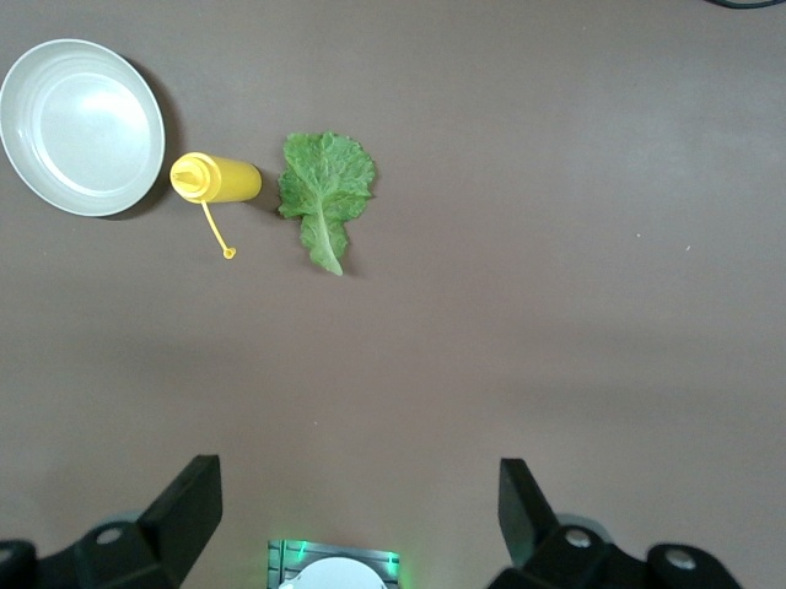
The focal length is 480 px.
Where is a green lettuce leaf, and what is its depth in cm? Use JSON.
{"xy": [326, 192], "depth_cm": 56.9}
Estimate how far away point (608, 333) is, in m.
0.617
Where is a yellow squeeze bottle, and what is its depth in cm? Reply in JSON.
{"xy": [219, 179], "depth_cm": 46.0}
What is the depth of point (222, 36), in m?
0.555
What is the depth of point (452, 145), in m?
0.573
